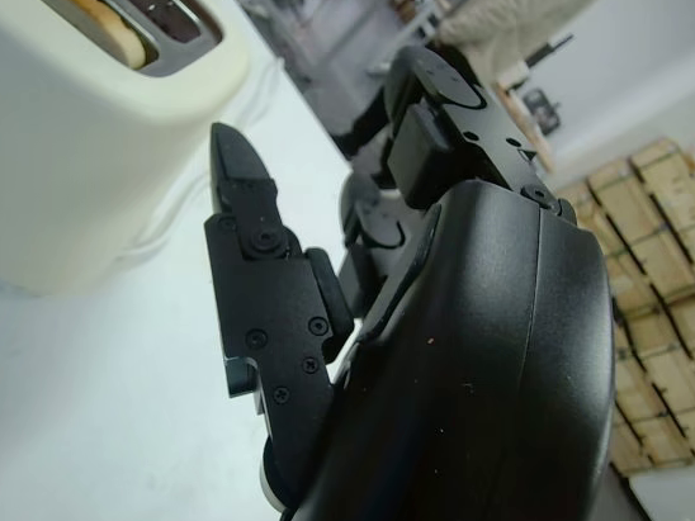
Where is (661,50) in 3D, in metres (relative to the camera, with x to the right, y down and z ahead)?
(1.917, -1.286, 2.335)

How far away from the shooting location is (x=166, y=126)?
0.141 meters

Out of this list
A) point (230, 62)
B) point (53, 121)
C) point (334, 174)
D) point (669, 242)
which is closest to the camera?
point (53, 121)

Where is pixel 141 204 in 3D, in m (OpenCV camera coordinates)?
(-0.101, -0.027, 0.187)

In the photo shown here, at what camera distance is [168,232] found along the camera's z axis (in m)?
0.281

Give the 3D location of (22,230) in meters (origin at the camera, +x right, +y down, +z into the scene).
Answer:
(-0.141, -0.013, 0.163)

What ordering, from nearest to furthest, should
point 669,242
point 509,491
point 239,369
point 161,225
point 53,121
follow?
point 509,491
point 239,369
point 53,121
point 161,225
point 669,242

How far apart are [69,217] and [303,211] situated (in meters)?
0.275

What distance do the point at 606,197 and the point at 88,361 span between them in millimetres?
2598

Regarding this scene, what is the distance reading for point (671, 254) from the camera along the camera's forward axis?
2025 millimetres

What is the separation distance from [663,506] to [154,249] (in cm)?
319.7

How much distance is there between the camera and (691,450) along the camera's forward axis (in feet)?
6.807

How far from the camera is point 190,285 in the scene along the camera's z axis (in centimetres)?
27.5

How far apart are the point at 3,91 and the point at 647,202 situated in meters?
2.627

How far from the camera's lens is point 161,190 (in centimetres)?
19.4

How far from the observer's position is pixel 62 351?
202 mm

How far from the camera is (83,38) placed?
0.121 meters

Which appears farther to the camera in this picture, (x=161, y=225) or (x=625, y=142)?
(x=625, y=142)

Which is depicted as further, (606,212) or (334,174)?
(606,212)

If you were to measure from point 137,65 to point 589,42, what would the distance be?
3230 millimetres

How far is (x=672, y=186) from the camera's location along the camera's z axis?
6.569ft

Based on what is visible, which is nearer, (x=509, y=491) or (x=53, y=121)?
(x=509, y=491)

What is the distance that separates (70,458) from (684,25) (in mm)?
3339
